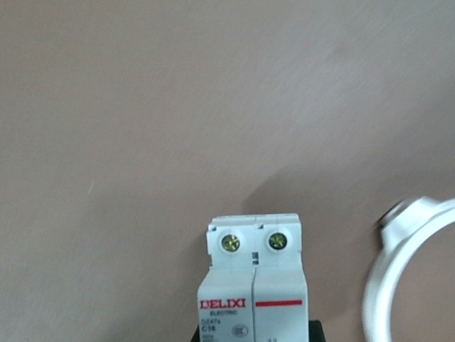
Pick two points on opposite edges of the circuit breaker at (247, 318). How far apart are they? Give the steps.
True span ≈ 3.6 cm
Edge pixels: (199, 321), (308, 316)
Apparent span = √((308 - 199)² + (321 - 316)²) = 109 px
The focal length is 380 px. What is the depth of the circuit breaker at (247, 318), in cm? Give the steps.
Distance from the camera = focal length · true span / apparent span = 380 · 3.6 / 109 = 12.6 cm
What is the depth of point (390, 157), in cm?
20.3
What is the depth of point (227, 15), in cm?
18.9
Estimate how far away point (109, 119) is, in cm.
19.0
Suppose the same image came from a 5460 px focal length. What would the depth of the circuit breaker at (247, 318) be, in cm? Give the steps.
Distance from the camera = focal length · true span / apparent span = 5460 · 3.6 / 109 = 180.3 cm
